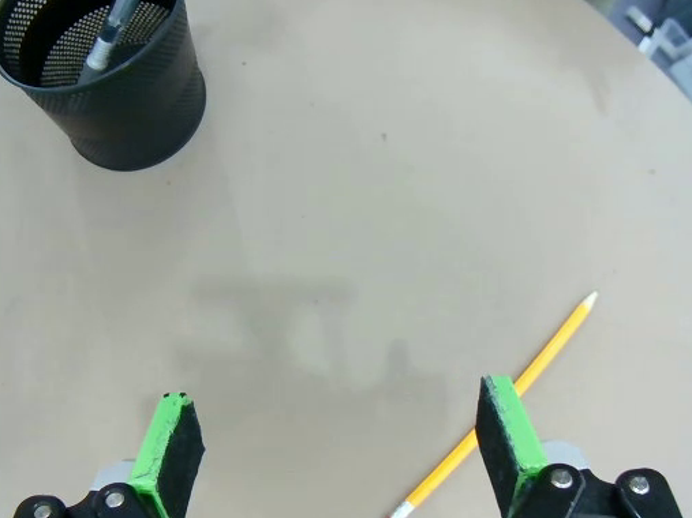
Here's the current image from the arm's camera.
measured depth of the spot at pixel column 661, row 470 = 27.1 cm
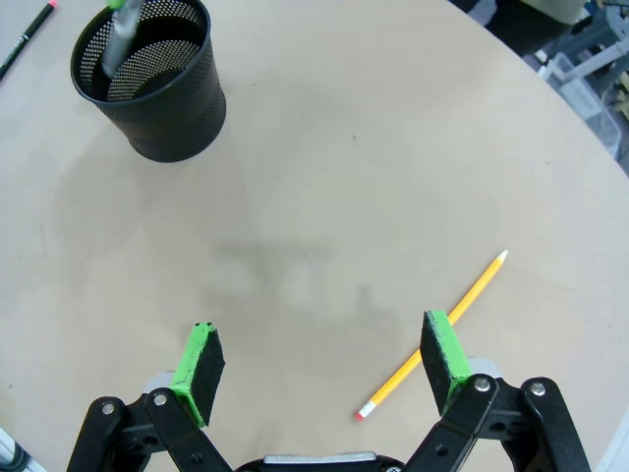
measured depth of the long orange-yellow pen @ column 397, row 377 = 24.4 cm
